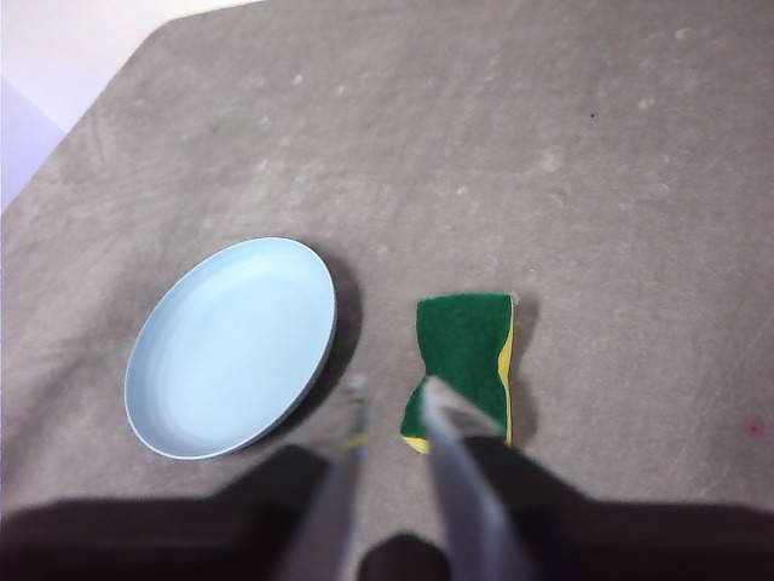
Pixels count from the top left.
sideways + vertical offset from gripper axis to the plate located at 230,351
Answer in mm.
left by 142, then down by 147

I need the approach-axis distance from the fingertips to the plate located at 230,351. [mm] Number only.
302

